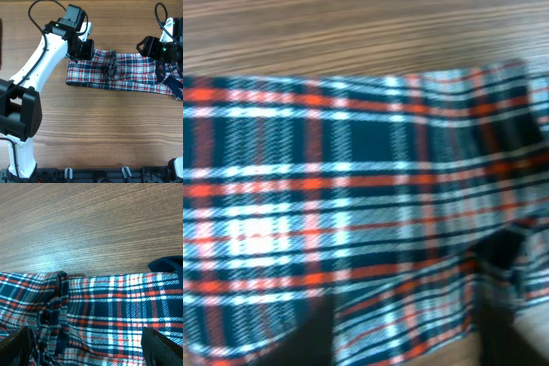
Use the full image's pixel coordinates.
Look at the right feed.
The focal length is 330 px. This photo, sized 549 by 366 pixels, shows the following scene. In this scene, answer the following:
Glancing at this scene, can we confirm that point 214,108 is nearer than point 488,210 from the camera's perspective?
Yes

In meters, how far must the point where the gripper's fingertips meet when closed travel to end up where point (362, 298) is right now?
0.11

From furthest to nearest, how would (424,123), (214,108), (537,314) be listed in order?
(537,314)
(424,123)
(214,108)

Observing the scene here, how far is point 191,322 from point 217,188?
7.3 centimetres

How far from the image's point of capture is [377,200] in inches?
7.40

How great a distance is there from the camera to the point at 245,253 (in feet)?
0.59

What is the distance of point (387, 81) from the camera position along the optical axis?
18.5 centimetres

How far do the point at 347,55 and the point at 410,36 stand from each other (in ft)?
0.13

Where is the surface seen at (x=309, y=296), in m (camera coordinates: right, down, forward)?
(-0.030, 0.062, 0.186)

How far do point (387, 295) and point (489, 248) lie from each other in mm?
73

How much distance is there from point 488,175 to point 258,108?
136mm

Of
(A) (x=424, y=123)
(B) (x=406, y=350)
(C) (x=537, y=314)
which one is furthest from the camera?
(C) (x=537, y=314)

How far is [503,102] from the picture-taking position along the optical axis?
0.640 ft

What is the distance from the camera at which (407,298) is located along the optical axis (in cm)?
20.7

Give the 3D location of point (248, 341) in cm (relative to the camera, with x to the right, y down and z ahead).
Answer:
(-6.2, 8.5, 18.6)

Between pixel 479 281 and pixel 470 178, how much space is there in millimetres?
72

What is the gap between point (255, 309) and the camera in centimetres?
18.4

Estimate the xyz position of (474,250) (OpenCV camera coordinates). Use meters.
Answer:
(0.072, 0.045, 0.212)

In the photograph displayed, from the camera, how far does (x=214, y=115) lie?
0.17 metres

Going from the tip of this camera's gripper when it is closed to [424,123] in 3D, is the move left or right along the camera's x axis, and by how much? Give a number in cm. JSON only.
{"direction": "right", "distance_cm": 2.3}

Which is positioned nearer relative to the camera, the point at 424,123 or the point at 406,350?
the point at 424,123

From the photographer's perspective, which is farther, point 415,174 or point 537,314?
point 537,314

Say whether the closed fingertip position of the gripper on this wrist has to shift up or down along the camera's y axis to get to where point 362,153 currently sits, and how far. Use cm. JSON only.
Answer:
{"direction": "up", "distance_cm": 5.0}

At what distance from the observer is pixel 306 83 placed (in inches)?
6.93

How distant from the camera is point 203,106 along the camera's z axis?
169mm

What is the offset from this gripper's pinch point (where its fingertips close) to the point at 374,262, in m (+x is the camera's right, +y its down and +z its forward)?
(-0.006, 0.012, 0.098)

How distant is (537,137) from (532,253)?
79 mm
